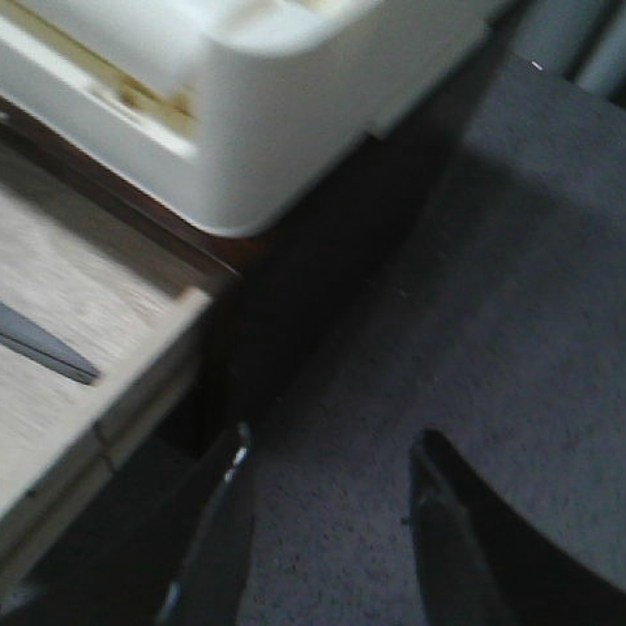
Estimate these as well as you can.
[request] How far is the drawer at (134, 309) in front of your fingers, counting only the direction they point? Reply in plain English.
[reply] Estimated 14.7cm.
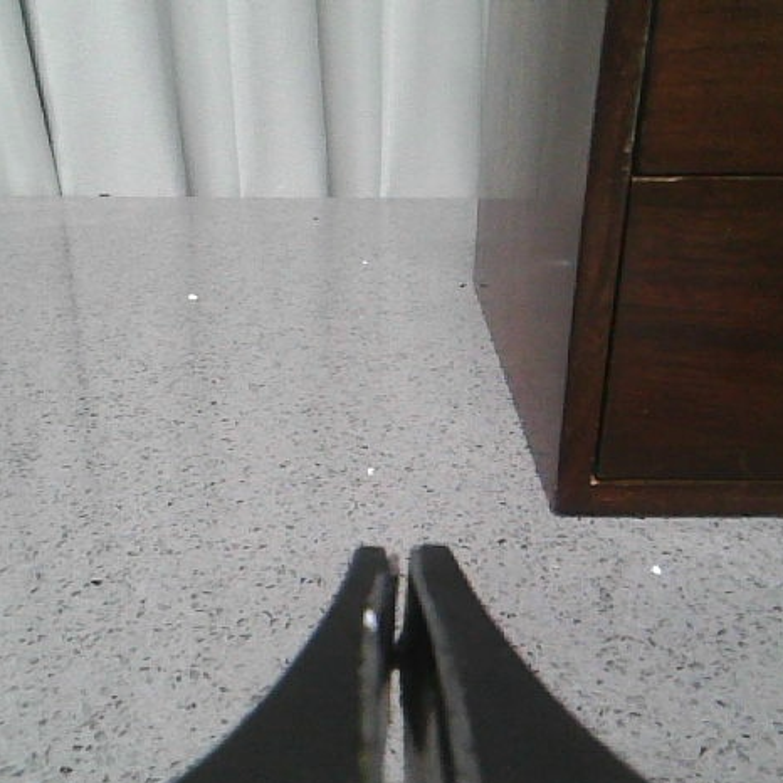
[request] How far is the drawer at (775, 352) in front of your fingers, counting only the direction they point? Reply in plain English.
[reply] Estimated 14.4cm.
